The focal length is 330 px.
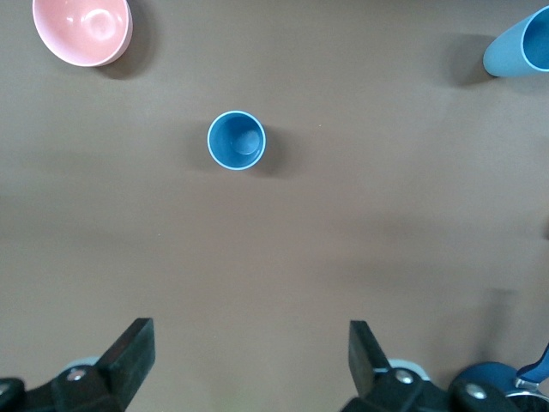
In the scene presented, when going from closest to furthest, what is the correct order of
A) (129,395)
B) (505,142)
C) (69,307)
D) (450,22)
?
1. (129,395)
2. (450,22)
3. (505,142)
4. (69,307)

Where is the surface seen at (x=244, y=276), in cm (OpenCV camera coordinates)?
(-5.9, 12.6, 60.4)

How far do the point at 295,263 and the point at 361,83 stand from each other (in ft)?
1.05

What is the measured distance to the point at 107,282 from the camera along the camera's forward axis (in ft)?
2.01

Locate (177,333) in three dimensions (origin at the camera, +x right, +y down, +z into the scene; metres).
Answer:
(-0.191, 0.241, 0.633)

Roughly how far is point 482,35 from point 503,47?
0.193 feet

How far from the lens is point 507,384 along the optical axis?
0.57m

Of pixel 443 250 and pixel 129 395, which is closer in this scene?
pixel 129 395

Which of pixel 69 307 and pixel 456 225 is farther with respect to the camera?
pixel 69 307

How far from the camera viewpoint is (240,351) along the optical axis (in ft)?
2.09

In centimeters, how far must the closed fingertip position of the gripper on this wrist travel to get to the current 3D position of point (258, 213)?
41.7

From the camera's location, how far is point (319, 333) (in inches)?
24.62

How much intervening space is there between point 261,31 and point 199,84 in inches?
5.02

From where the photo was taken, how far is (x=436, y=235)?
1.899 ft

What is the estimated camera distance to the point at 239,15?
0.51m

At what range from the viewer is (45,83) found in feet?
1.77

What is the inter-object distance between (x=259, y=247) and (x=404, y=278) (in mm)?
267

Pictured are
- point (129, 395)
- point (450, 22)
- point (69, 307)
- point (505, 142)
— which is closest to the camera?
point (129, 395)

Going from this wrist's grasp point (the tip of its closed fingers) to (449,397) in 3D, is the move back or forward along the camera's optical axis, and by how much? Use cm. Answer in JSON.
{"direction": "back", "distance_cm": 6.4}

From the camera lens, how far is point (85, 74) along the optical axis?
0.53 m

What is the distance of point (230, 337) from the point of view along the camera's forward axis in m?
0.63

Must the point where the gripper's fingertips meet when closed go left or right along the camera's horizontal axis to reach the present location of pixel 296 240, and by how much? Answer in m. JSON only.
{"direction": "right", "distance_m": 0.045}

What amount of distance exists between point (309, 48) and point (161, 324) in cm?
55.6

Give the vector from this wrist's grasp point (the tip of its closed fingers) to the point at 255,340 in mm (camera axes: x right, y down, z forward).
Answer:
(-30, 194, 468)

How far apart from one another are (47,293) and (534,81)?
0.92 meters

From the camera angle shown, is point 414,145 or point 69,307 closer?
point 414,145

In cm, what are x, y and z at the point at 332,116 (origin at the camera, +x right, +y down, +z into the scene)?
(9.1, -14.8, 54.0)
